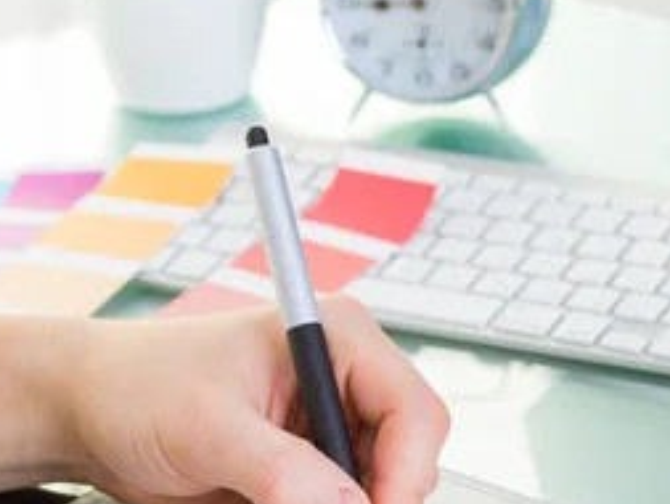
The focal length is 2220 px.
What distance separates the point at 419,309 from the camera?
35.4 inches

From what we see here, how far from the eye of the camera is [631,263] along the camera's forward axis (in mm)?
916

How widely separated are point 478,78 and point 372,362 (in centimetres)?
39

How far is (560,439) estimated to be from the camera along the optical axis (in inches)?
32.2

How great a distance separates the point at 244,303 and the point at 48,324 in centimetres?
12

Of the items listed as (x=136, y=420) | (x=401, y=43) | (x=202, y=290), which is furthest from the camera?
(x=401, y=43)

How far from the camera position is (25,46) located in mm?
1264

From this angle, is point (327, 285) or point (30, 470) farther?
point (327, 285)

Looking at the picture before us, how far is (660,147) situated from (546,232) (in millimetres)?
143

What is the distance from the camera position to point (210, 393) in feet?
2.40

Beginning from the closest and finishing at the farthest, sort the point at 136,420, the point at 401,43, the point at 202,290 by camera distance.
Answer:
the point at 136,420
the point at 202,290
the point at 401,43

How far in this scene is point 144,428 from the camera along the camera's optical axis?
0.74 m

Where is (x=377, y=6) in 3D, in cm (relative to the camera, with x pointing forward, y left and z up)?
(112, -2, 12)

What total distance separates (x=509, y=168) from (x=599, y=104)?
0.14m

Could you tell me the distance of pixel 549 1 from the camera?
113 centimetres

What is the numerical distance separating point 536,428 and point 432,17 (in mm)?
341

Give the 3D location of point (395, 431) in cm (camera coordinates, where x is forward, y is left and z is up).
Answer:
(72, -2, -6)

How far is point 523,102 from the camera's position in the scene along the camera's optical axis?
1.14 m

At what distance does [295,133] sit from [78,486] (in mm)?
344

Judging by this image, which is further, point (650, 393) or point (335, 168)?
point (335, 168)

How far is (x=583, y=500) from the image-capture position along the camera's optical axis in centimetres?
78

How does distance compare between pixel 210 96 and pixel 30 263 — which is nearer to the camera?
pixel 30 263

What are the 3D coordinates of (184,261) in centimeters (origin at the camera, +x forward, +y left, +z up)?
(96, 7, 0)
